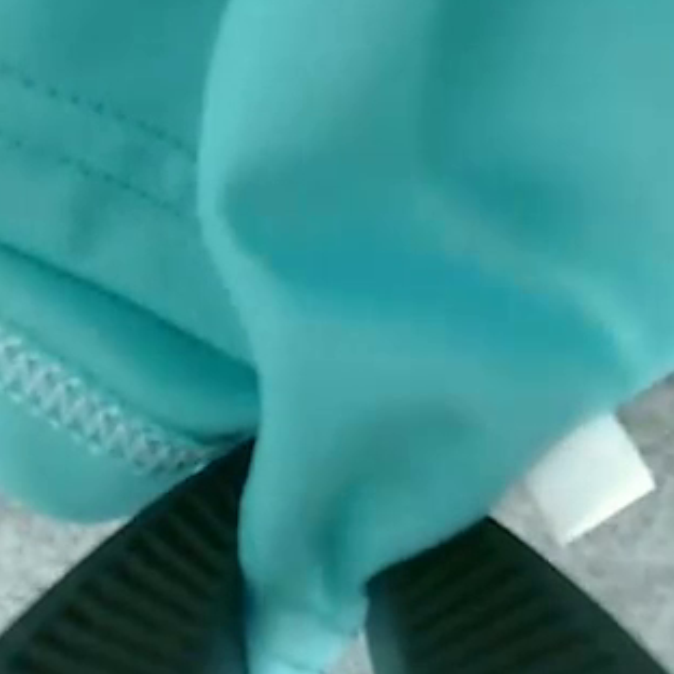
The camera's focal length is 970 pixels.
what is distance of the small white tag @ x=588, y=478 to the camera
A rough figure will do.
That's 5 in.
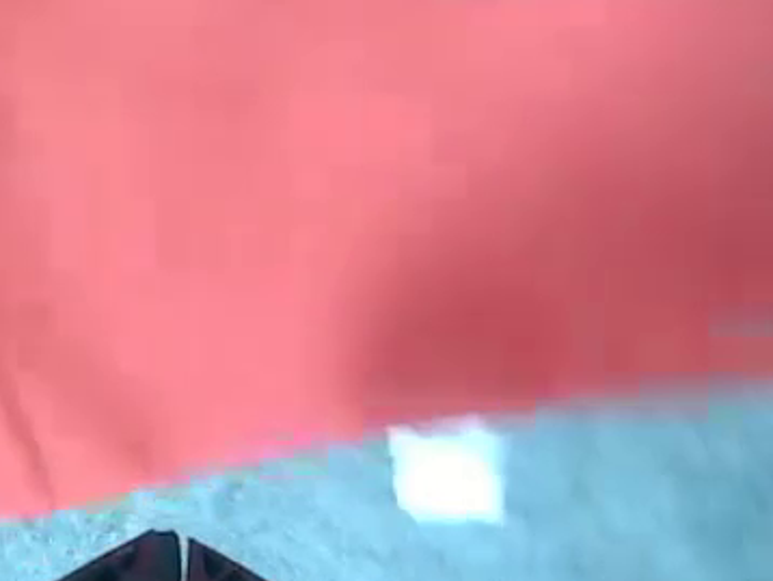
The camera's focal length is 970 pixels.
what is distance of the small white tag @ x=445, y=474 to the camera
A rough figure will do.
That's 7 in.
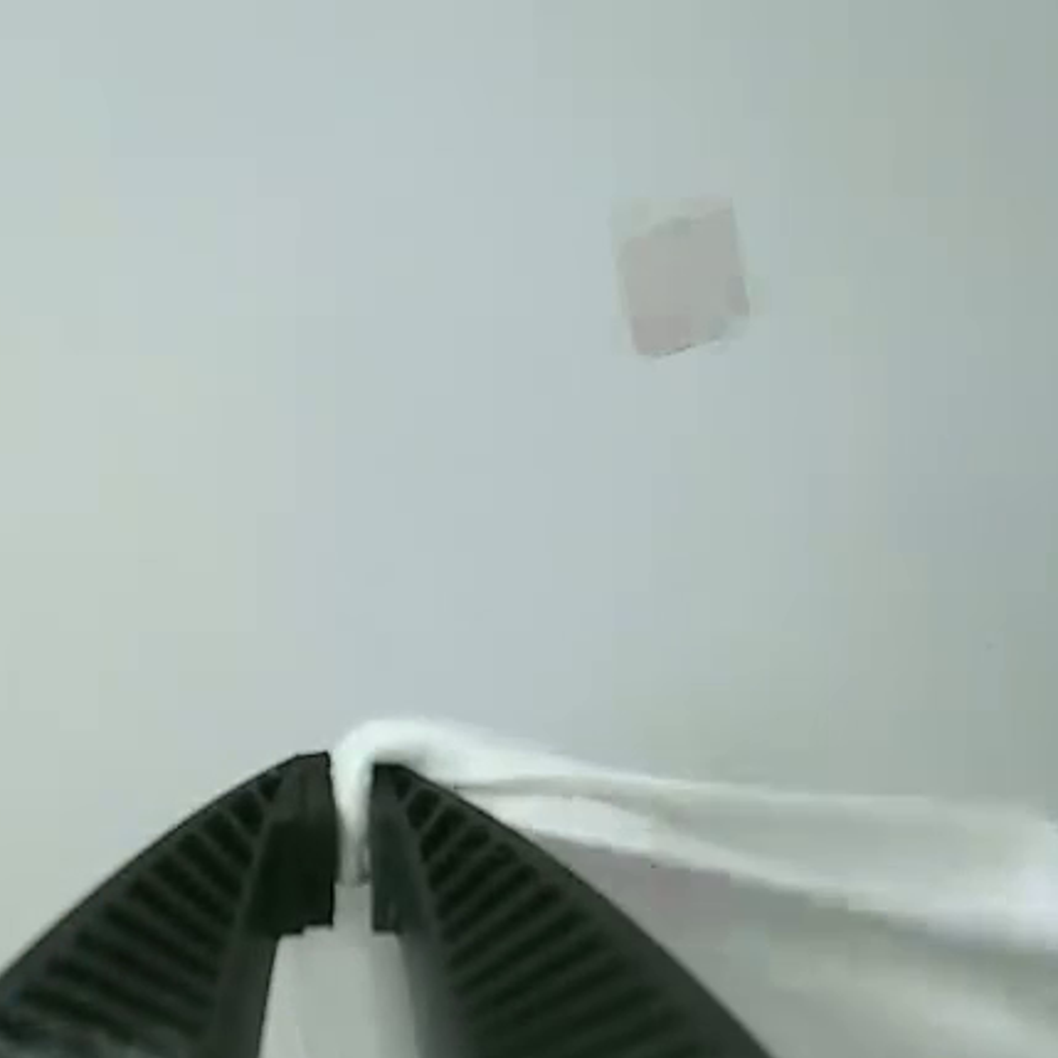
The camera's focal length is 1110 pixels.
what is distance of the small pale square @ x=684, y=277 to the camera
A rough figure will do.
That's 20 in.
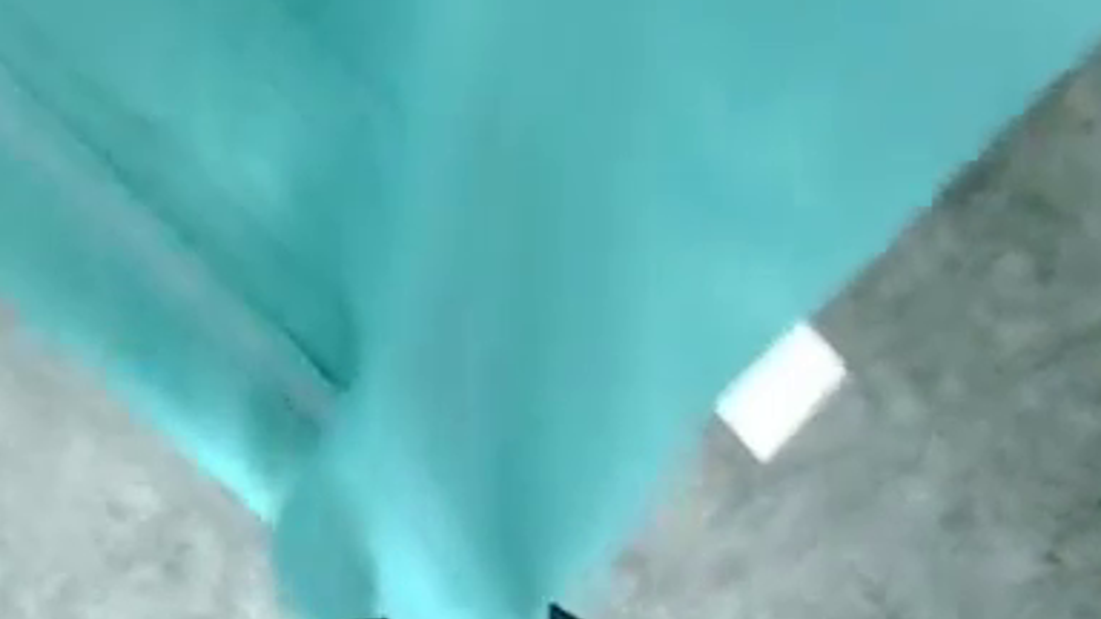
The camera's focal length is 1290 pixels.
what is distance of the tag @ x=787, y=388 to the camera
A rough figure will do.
That's 6 in.
